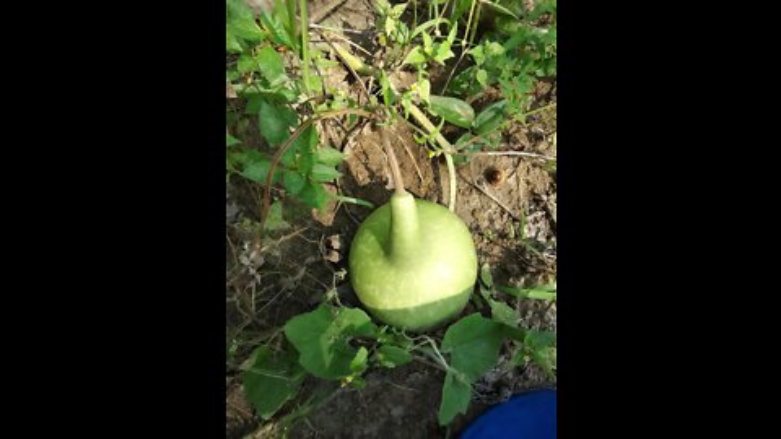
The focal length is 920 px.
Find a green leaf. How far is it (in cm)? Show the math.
Pixel: (327, 339)
Edge pixels: (298, 352), (373, 324)
Size in the image = √((373 - 298)² + (352 - 324)²) = 80 px
Real size ≈ 9.0 cm
Distance from the camera = focal length × real size / size in the image = 920 × 9.0 / 80 = 103.5 cm
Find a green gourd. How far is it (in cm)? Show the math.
Pixel: (412, 260)
Edge pixels: (383, 134), (427, 329)
Size in the image = √((427 - 383)² + (329 - 134)²) = 200 px
Real size ≈ 24.0 cm
Distance from the camera = focal length × real size / size in the image = 920 × 24.0 / 200 = 110.4 cm
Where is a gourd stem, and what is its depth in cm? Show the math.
Pixel: (392, 163)
Edge pixels: (383, 129), (402, 192)
Size in the image = √((402 - 383)² + (192 - 129)²) = 66 px
Real size ≈ 7.5 cm
Distance from the camera = focal length × real size / size in the image = 920 × 7.5 / 66 = 104.5 cm
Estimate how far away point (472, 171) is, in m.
1.286
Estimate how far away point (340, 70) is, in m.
1.245
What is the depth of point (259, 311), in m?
1.170
